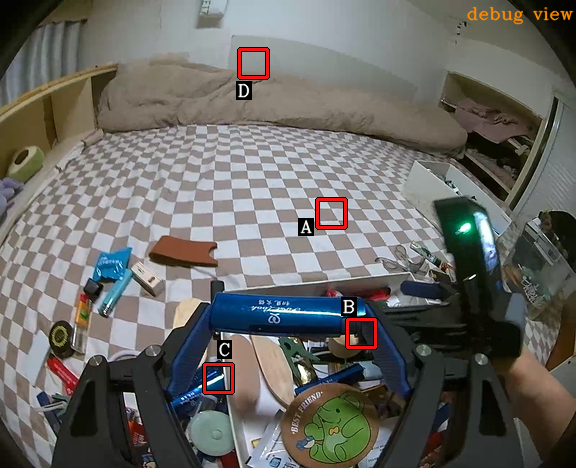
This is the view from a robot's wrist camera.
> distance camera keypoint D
0.798 m
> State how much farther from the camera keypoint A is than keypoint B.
0.338 m
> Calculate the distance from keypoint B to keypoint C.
0.165 m
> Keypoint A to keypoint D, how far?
0.932 m
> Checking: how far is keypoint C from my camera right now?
0.191 m
